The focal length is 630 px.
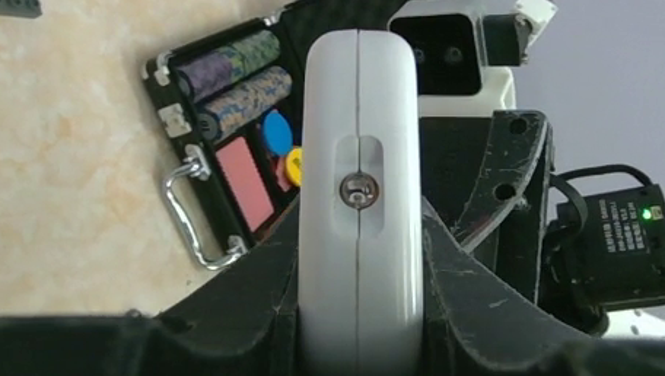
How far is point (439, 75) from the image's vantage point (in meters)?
0.289

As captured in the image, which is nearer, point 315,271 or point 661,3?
point 315,271

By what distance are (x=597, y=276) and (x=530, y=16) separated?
0.128 metres

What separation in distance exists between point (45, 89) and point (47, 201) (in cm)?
9.0

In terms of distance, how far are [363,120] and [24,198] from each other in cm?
43.2

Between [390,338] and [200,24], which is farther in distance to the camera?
[200,24]

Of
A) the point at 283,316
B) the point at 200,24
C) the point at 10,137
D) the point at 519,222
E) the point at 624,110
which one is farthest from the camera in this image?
the point at 624,110

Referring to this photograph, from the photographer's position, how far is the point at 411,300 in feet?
0.306

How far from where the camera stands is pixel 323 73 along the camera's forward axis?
9.9 centimetres

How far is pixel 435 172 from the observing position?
10.54 inches

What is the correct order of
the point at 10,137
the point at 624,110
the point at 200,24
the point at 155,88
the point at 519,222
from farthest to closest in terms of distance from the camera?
the point at 624,110
the point at 200,24
the point at 155,88
the point at 10,137
the point at 519,222

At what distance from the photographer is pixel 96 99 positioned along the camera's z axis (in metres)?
0.537

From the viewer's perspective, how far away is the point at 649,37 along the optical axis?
0.735 m

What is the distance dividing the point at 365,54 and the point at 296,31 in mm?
675

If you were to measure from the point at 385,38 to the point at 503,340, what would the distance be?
0.164ft

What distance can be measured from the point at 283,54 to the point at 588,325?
1.675ft

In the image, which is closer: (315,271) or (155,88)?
(315,271)

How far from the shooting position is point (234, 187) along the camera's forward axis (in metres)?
0.630

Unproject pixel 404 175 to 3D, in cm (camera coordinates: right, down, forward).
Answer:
(1.1, -0.2, 9.7)

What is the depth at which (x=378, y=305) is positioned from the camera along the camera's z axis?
0.093m

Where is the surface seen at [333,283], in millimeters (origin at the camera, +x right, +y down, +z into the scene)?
(0, 14, 94)

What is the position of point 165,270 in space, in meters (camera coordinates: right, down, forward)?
(-0.146, 0.071, 0.570)

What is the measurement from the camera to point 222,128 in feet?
1.979
